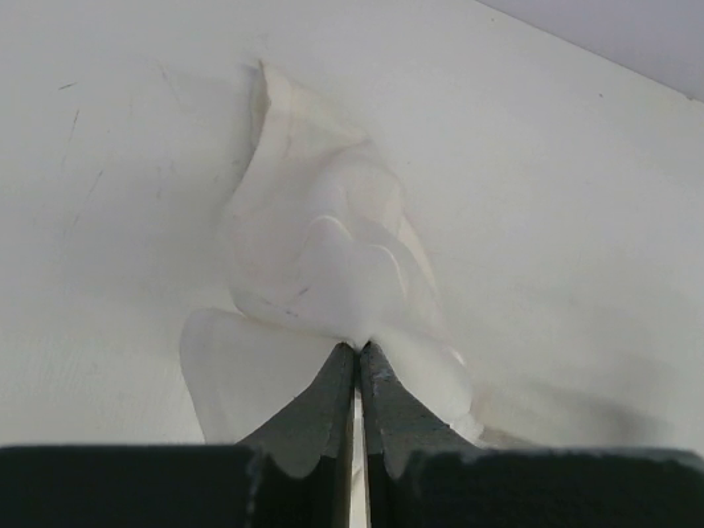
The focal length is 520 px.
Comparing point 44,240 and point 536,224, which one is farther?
point 536,224

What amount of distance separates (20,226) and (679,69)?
63.6 centimetres

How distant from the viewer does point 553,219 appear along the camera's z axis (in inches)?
20.32

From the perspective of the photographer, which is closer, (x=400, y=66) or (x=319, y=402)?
(x=319, y=402)

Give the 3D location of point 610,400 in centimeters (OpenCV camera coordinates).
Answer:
(26.3, 13.8, 51.2)

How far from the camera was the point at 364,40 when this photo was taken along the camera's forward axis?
48.3 cm

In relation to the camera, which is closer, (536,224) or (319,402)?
(319,402)

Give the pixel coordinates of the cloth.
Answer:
(322,252)

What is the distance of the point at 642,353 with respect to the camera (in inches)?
20.80

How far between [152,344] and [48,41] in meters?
0.250

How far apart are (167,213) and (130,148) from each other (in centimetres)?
5.9

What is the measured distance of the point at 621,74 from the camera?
556 mm

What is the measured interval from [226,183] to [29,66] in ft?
0.556

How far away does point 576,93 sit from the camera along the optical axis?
538 millimetres

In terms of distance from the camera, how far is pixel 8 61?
1.332 feet

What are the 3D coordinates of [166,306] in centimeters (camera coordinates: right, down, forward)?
(-14.8, 3.4, 41.4)

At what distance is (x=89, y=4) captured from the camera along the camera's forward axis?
426 millimetres

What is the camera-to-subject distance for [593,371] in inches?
20.11
